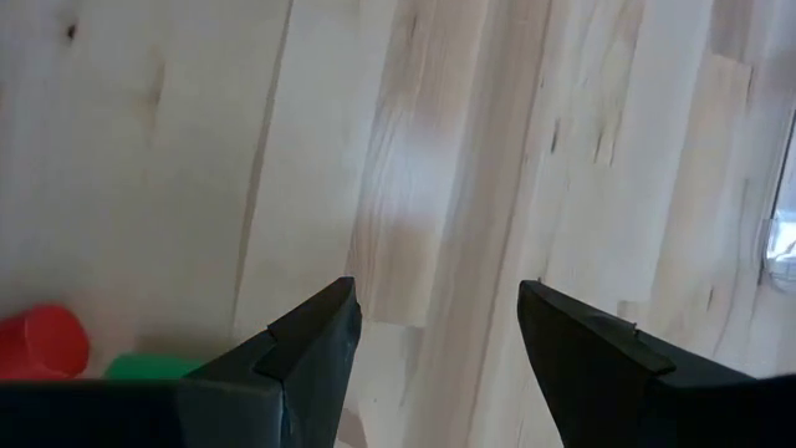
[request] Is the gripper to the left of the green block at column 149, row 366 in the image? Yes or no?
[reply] No.
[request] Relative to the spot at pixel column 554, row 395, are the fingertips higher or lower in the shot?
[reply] Higher.
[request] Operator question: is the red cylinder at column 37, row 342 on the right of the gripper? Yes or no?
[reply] No.
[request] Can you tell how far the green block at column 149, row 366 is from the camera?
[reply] 15 cm.
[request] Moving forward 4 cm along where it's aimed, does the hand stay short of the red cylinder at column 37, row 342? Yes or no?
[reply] No.
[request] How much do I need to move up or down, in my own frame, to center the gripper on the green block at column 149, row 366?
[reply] Down 5 cm.
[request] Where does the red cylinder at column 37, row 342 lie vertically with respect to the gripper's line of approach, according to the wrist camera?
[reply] Down 3 cm.
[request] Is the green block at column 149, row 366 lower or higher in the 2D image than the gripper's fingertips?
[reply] Lower.
